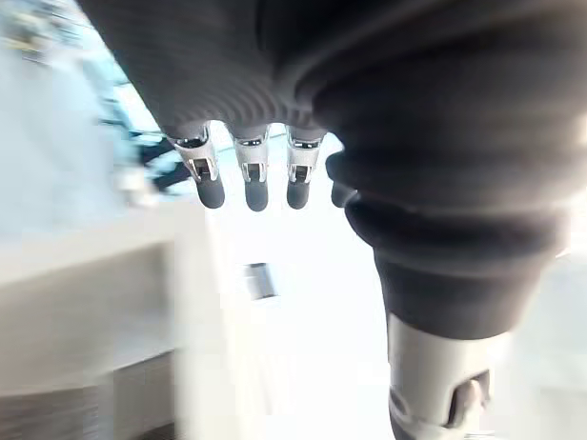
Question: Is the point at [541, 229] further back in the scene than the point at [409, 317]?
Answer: no

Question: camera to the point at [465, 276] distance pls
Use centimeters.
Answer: around 5.9 centimetres

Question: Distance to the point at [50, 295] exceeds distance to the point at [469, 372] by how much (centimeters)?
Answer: around 18.4 centimetres

